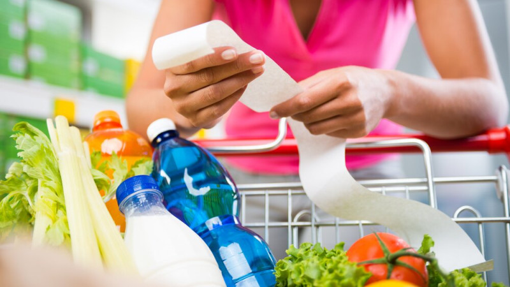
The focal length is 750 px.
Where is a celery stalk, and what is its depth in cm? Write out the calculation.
Pixel: (74, 196)
Endpoints: (58, 116), (90, 265)
Apparent size = sqrt((90 - 58)^2 + (265 - 116)^2) = 152 px
Real size: about 16.4 cm
Distance from the camera = focal length * real size / apparent size = 750 * 16.4 / 152 = 80.9 cm
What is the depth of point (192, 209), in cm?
89.9
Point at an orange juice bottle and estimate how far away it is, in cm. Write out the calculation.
Pixel: (118, 145)
Endpoints: (111, 110), (123, 231)
Apparent size = sqrt((123 - 111)^2 + (231 - 110)^2) = 122 px
Real size: about 16.5 cm
Distance from the camera = focal length * real size / apparent size = 750 * 16.5 / 122 = 101.4 cm
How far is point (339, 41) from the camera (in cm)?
128.4
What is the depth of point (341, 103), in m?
0.961
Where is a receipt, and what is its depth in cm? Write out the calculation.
Pixel: (326, 155)
Endpoints: (173, 33), (468, 265)
Apparent size = sqrt((468 - 173)^2 + (265 - 33)^2) = 375 px
Real size: about 47.8 cm
Distance from the camera = focal length * real size / apparent size = 750 * 47.8 / 375 = 95.6 cm
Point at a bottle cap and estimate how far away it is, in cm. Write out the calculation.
Pixel: (136, 187)
Endpoints: (116, 193), (155, 182)
Apparent size = sqrt((155 - 116)^2 + (193 - 182)^2) = 41 px
Real size: about 4.5 cm
Distance from the camera = focal length * real size / apparent size = 750 * 4.5 / 41 = 82.3 cm
